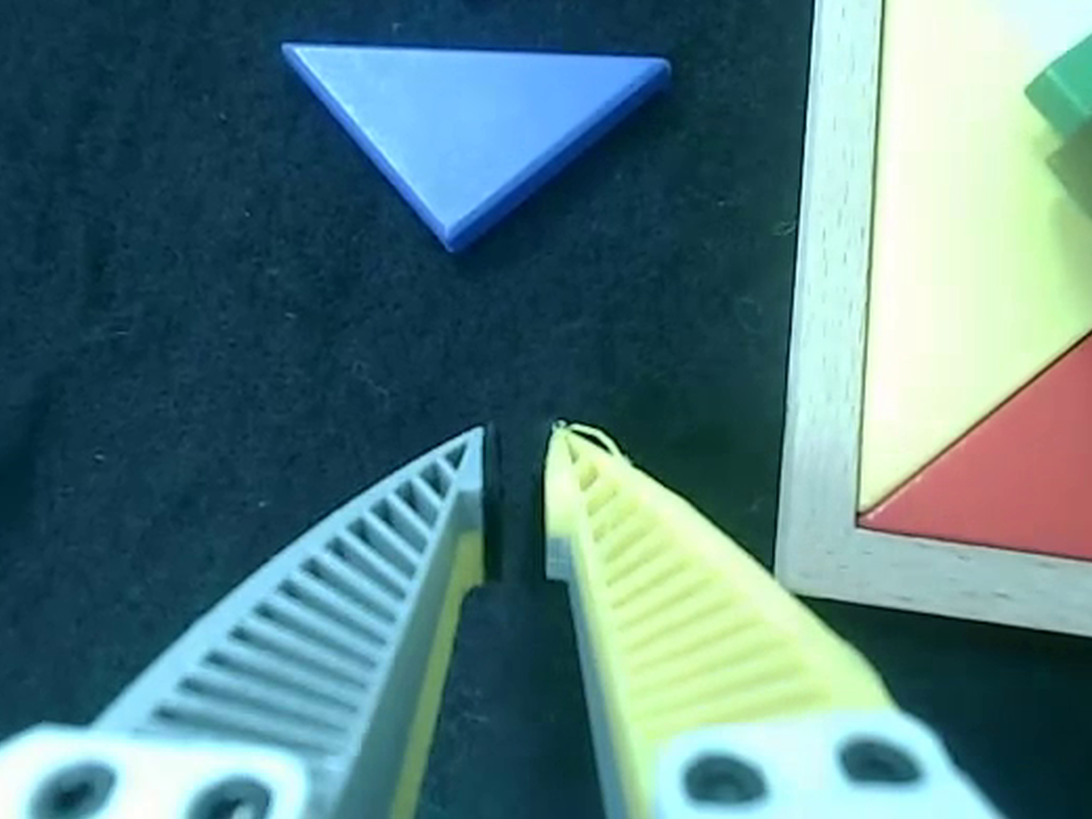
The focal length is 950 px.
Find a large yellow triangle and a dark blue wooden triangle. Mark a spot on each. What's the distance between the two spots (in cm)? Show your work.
Large yellow triangle: at (981, 297), depth ≈ 14.5 cm
Dark blue wooden triangle: at (471, 129), depth ≈ 15.4 cm
Gap across the image ≈ 8.3 cm
Depth gap = 15.4 - 14.5 = 0.9 cm
Distance = √(gap across the image² + depth gap²) = √(8.3² + 0.9²) = 8.3 cm
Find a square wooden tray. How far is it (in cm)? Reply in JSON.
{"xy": [817, 341], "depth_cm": 14.6}
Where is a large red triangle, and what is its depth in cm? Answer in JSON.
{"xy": [1090, 467], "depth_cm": 13.8}
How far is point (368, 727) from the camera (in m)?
0.085
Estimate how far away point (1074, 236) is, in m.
0.146
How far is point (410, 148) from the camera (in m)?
0.154
